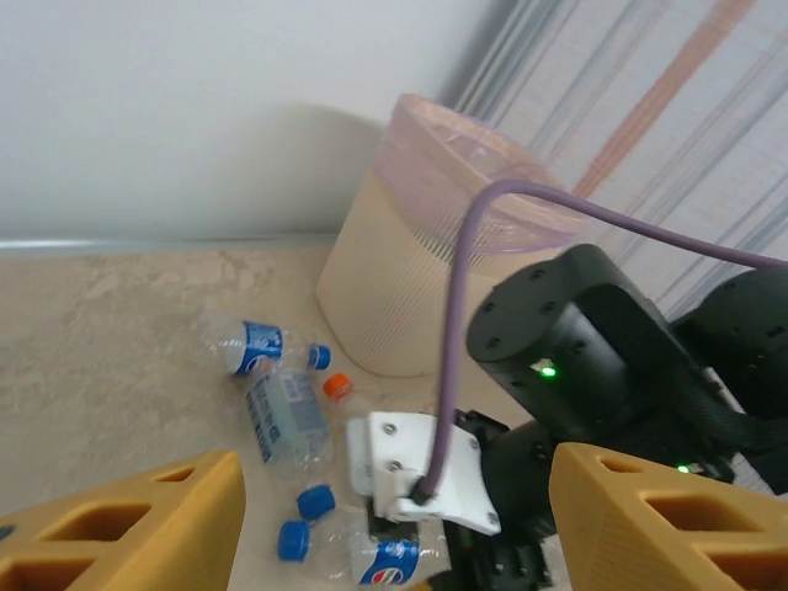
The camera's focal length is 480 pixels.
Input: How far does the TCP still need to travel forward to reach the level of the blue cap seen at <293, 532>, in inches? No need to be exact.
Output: ~8 in
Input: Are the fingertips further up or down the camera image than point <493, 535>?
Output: Up
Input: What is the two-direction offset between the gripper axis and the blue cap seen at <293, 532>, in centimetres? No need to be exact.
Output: Left by 8 cm / down by 27 cm
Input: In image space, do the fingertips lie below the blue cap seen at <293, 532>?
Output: No
